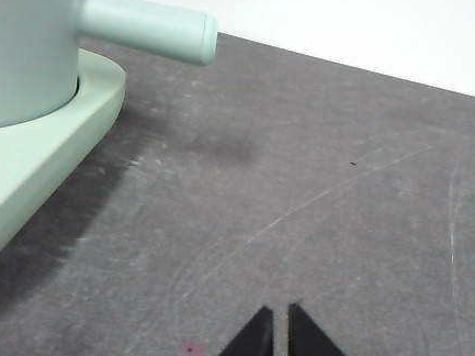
Q1. Please report the distance between the fingertips and the small mint-green steamer at (18, 103).
A1. around 22.4 centimeters

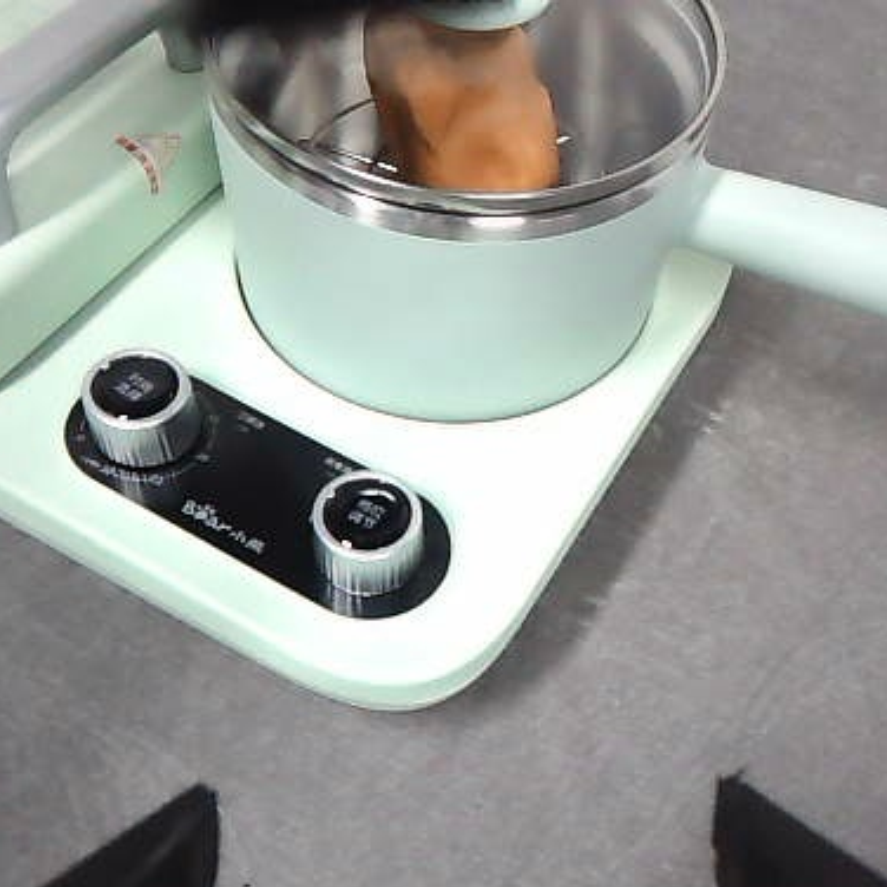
Q2. Please report the distance between the fingertips and the lid at (631, 69).
A2. around 30.9 centimeters

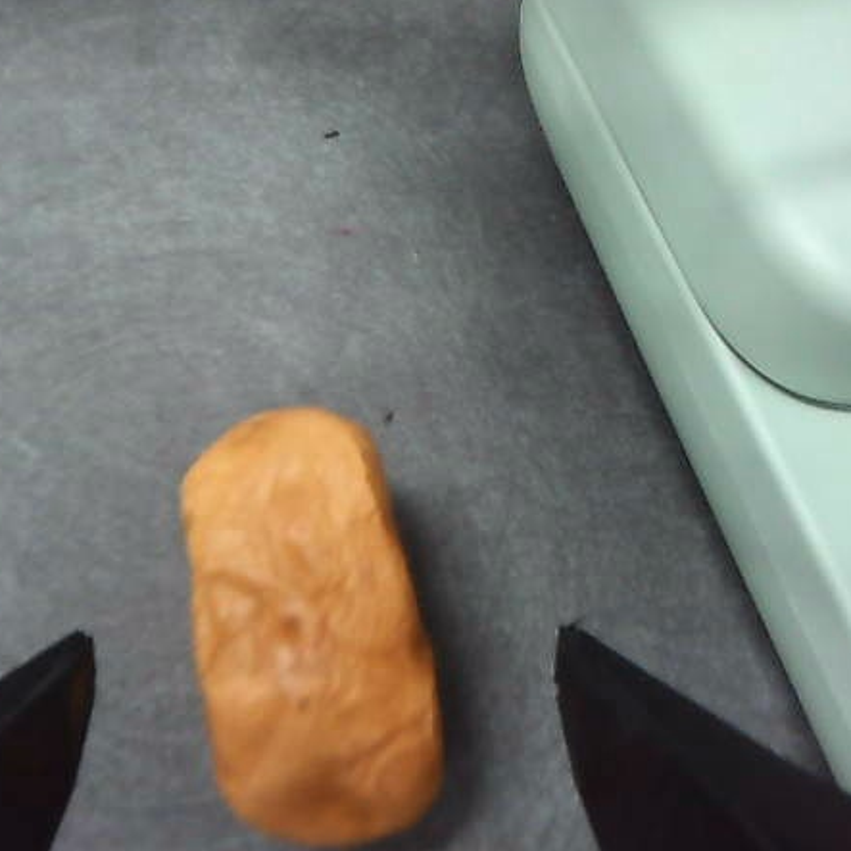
Q3. Please report the distance between the fingertips and the potato.
A3. around 4.7 centimeters

